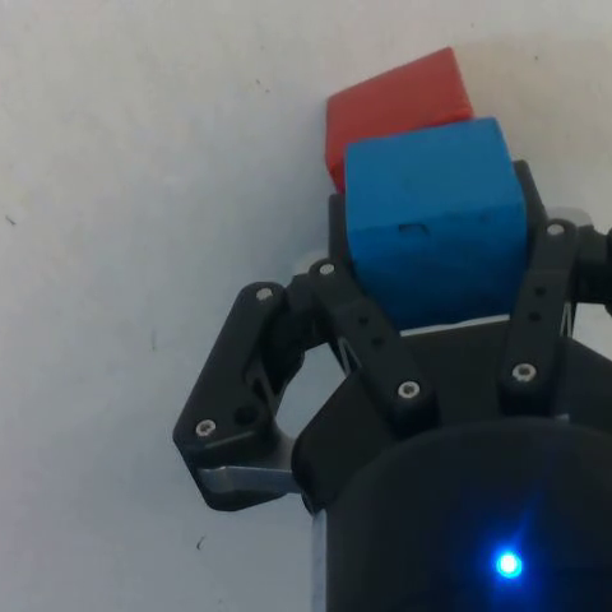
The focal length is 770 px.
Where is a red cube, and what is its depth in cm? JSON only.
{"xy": [395, 102], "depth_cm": 26.8}
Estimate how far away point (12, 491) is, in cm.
45.6
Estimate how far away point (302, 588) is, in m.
0.526
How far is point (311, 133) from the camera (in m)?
0.305
